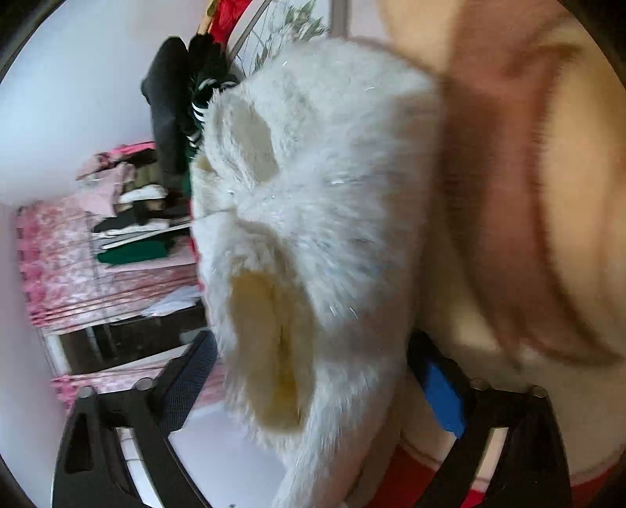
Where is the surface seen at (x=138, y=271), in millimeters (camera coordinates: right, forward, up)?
(-1330, 1543, -77)

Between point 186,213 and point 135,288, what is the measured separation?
33.47 inches

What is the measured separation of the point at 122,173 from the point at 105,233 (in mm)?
430

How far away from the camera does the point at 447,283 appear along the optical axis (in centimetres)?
8.8

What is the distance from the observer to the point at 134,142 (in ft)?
3.56

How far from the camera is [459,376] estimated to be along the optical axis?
66 mm

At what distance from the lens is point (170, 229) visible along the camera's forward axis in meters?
1.40

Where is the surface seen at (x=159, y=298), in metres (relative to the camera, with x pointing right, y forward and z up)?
(-1.268, 1.748, -0.309)

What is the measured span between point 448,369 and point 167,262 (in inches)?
74.51

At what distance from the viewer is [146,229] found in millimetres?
1303

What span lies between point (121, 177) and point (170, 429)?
1.81 m

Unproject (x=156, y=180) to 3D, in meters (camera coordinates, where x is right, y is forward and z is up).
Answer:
(-0.990, 1.276, 0.527)

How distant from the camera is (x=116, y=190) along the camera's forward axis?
1151 mm

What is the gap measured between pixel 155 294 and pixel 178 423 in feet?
6.79

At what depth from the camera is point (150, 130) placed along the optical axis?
3.511 ft

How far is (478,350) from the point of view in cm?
7.6

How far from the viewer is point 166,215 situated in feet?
4.52
